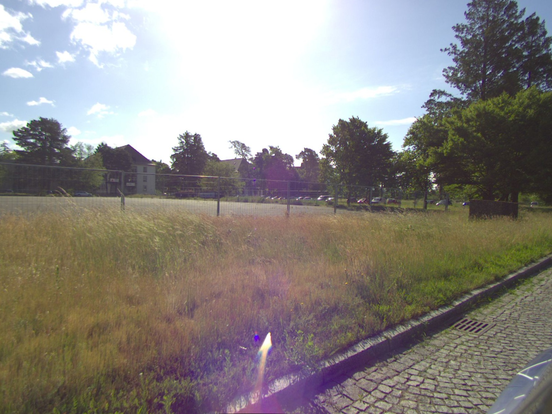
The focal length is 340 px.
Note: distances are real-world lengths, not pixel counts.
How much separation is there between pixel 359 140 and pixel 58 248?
133 feet

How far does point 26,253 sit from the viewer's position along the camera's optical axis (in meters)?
4.81

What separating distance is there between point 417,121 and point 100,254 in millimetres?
40031

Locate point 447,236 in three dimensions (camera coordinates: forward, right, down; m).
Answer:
(8.57, 4.11, 0.68)

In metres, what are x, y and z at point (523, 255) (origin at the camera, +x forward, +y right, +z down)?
(8.88, 6.06, 1.14)

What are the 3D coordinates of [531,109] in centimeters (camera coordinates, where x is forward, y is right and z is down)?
(2971, 2104, -775)

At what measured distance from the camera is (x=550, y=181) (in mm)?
28521

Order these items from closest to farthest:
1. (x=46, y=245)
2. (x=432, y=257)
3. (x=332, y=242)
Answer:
(x=46, y=245) → (x=432, y=257) → (x=332, y=242)

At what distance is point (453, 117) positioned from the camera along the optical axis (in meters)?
33.6

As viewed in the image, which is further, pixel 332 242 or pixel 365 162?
pixel 365 162

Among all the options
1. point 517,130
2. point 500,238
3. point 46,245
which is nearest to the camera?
point 46,245

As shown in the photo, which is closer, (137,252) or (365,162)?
(137,252)

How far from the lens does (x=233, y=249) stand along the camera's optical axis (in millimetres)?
6767

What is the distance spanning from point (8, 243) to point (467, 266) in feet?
26.0

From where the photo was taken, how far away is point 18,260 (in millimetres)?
4180

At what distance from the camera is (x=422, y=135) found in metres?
39.0

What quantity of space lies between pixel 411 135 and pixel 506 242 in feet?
106

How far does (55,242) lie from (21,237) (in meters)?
0.54

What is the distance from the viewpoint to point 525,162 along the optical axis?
99.9ft

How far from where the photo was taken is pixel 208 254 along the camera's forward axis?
248 inches

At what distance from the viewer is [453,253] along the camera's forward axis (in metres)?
7.64

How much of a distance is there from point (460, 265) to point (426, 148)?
33451 millimetres
